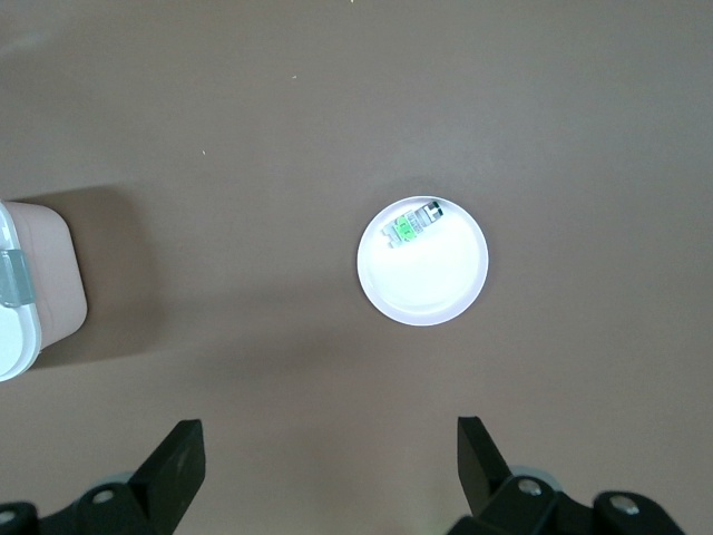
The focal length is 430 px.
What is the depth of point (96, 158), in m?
0.625
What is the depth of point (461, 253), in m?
0.619
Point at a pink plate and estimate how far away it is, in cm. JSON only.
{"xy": [423, 292], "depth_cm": 62.9}
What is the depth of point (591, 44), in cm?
58.0
